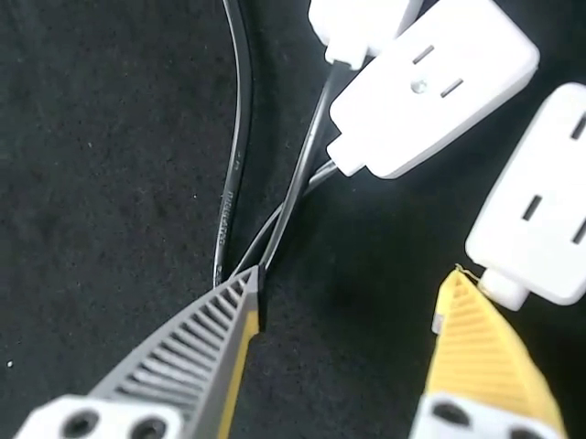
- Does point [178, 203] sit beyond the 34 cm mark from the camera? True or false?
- False.
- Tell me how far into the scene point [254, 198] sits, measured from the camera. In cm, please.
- Roughly 15.0 cm.
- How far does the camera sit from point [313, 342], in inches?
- Roughly 5.5 in.
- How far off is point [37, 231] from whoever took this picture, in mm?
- Roughly 183 mm.
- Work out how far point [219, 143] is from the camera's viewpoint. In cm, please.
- Roughly 15.5 cm.
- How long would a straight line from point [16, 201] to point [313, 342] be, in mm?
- Roughly 147 mm.
